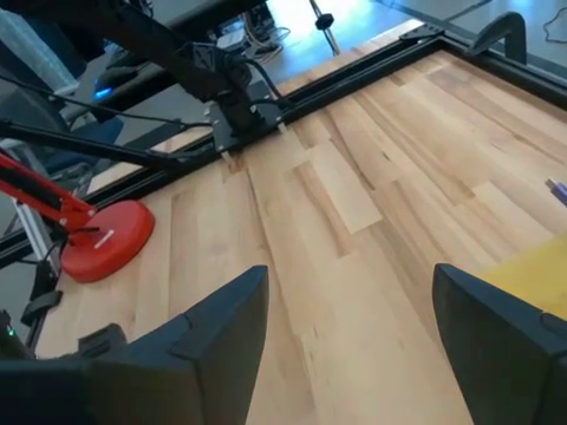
The camera sees the point at (414,104) at a depth of 22in.
The camera is separated from the point at (299,285) by 16in.
The camera is separated from the point at (418,347) by 12in.
